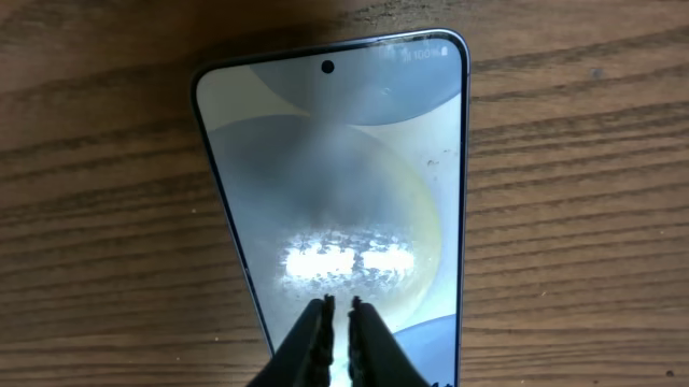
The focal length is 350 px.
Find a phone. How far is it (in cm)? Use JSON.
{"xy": [334, 122], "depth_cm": 9.8}
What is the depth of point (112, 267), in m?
0.12
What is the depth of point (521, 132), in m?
0.11
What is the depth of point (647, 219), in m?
0.13
